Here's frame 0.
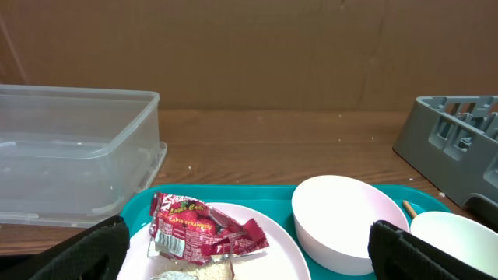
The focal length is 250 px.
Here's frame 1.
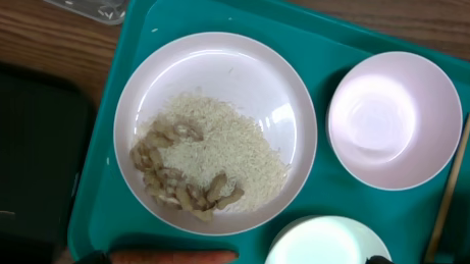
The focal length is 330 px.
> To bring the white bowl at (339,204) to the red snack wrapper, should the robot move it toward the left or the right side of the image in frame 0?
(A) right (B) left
B
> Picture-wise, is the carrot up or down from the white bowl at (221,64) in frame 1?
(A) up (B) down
B
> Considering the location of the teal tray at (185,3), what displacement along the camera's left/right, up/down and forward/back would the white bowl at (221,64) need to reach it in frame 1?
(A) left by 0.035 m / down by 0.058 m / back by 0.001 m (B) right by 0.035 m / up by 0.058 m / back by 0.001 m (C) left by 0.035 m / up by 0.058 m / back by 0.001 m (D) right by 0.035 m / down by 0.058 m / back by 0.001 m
C
